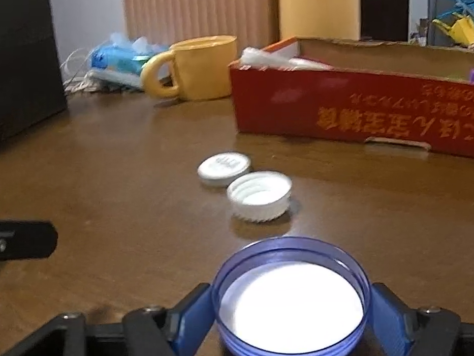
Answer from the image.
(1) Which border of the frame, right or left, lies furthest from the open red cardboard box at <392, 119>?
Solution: Left
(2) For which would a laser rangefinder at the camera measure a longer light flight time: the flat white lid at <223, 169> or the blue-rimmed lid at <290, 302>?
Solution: The flat white lid
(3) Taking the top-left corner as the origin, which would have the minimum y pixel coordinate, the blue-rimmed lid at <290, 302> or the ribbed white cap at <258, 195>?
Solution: The ribbed white cap
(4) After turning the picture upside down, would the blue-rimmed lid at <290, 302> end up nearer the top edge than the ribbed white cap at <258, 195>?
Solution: Yes
